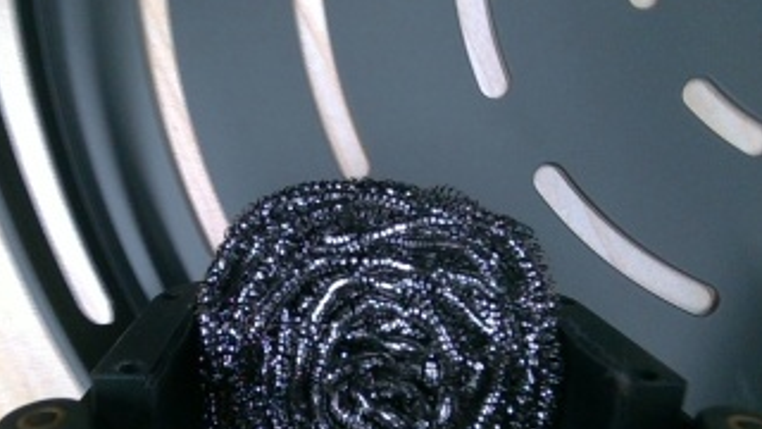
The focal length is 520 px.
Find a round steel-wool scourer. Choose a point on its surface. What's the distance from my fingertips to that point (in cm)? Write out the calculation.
Where the fingertips would meet: pixel (349, 308), depth: about 11.2 cm
Round steel-wool scourer: pixel (382, 363), depth: about 6.3 cm
Ahead = object depth - fingertip depth = 6.3 - 11.2 = -4.9 cm
Right of the fingertips: about 0.0 cm
Down from the fingertips: about 0.4 cm
Total distance = sqrt(ahead^2 + right^2 + down^2) = sqrt((-4.9)^2 + 0.0^2 + 0.4^2) = 4.9 cm
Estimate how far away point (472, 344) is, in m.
0.06
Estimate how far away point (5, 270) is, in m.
0.14
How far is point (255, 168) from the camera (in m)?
0.14
